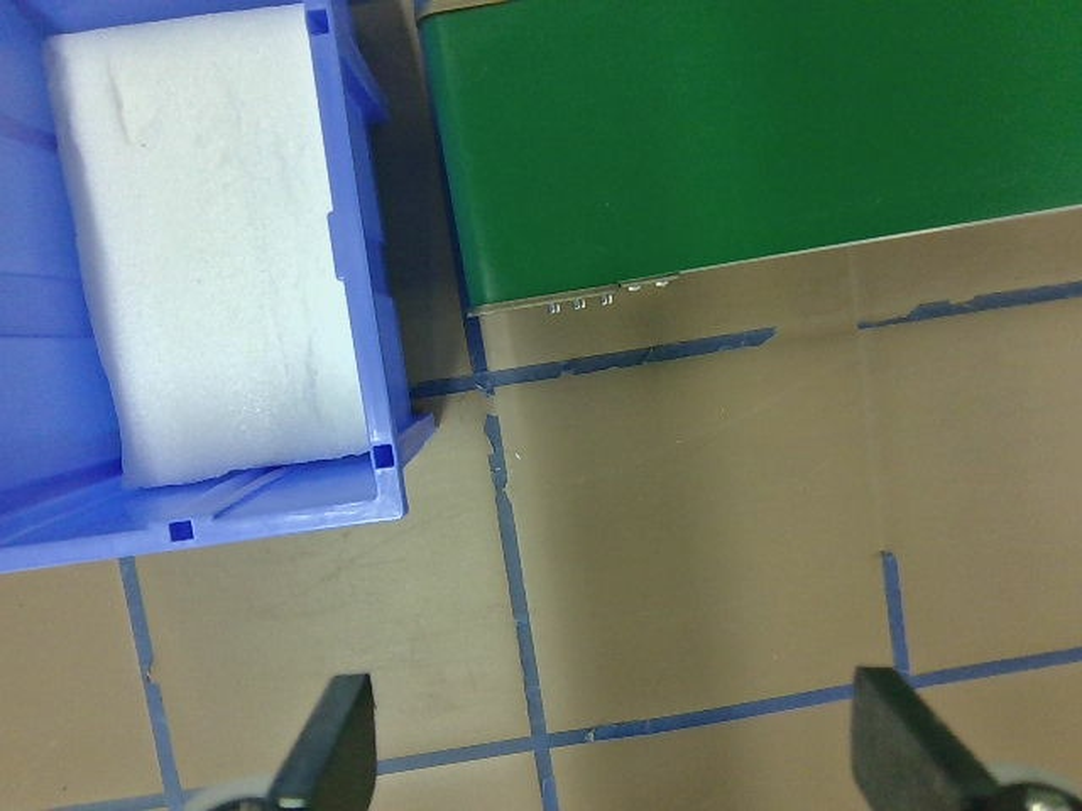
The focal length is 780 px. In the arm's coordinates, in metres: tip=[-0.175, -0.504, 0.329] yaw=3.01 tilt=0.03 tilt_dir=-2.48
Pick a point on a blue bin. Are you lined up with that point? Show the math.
Blue bin: pixel (65, 506)
Spot straight below the gripper: (554, 454)
Offset right in the image: about -0.260 m
Offset up in the image: about -0.011 m
Image right, in the arm's axes = (cos(yaw), sin(yaw)) = (cos(3.01), sin(3.01)) = (-0.991, 0.131)
Image up, in the arm's axes = (-sin(yaw), cos(yaw)) = (-0.131, -0.991)
Move = offset right * image right + offset up * image up = -0.260 * (-0.991, 0.131) + (-0.011) * (-0.131, -0.991) = (0.259, -0.023) m
New position = tip + move = (-0.175, -0.504) + (0.259, -0.023) = (0.084, -0.527) m
Length of the move = sqrt(0.259^2 + (-0.023)^2) = 0.260 m
Lined up (within 0.02 m)? 0.260 >= 0.02, so no
